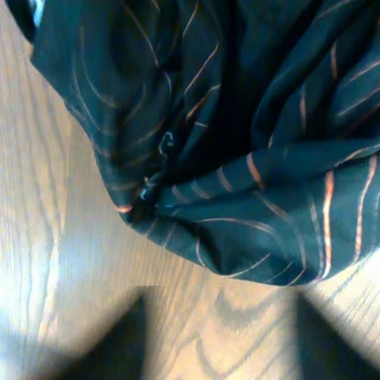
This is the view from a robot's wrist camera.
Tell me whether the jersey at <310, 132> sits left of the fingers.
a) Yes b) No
b) No
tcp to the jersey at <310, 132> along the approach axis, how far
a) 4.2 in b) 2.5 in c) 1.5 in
b) 2.5 in
